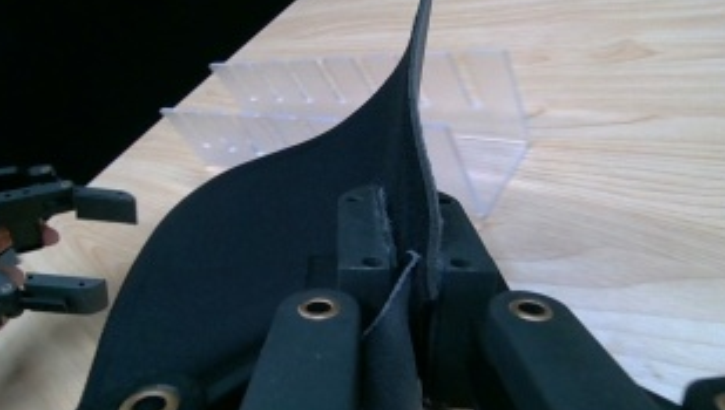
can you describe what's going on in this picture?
a dark gripper is pinching a thin, flexible black sheet that curves up in front of the camera. behind it, a clear plastic rack or tray with slots sits on a light wood-grain surface. part of another gripper pokes in from the left, and the top left corner is black.
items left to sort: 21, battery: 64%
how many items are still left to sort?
there are 21 items left to sort.
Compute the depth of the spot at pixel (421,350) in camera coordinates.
9 centimetres.
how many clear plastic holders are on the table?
just one
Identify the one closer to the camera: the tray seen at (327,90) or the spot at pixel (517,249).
It's the spot at pixel (517,249).
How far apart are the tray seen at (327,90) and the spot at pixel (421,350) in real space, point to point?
I get 33 centimetres.
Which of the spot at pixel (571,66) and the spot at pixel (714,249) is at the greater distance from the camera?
My answer is the spot at pixel (571,66).
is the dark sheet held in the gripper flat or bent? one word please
bent
